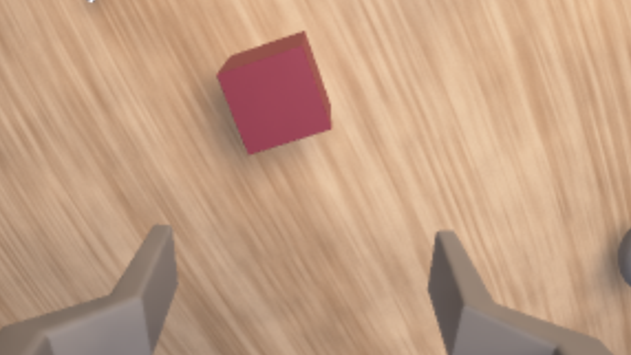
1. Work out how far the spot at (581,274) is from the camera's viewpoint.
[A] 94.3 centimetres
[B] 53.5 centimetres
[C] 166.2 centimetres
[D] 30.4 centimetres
D
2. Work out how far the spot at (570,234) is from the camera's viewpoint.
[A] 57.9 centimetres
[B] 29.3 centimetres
B
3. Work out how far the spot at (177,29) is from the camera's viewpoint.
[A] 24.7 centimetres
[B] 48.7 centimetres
A
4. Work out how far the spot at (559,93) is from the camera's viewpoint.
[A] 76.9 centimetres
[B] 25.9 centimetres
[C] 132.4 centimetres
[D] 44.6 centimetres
B
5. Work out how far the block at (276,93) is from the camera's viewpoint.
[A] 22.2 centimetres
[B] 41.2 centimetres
A
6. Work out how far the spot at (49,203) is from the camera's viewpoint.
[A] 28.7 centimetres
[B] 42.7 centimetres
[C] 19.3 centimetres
A
